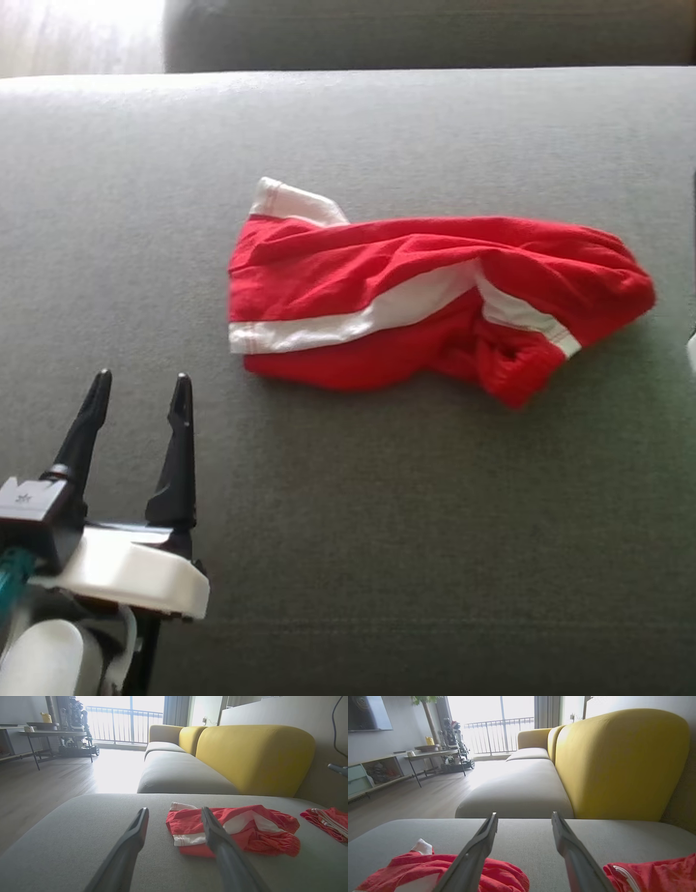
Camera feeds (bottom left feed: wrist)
Input: The yellow backrest at pixel (x=252, y=758) — depth in centimeters? Just the number.
Output: 69.4
Input: Pixel (x=100, y=719) or pixel (x=196, y=806), farther from camera?
Output: pixel (x=100, y=719)
Input: What depth would a depth sensor at the camera report for pixel (x=189, y=800) in centimeters? Just the number.
Output: 45.3
Input: For pixel (x=164, y=781) and pixel (x=79, y=862), which is farther from the camera?
Output: pixel (x=164, y=781)
Input: Find the distance between pixel (x=280, y=726) and the camera. (Unit: centimeters) Just the number.
Output: 62.2
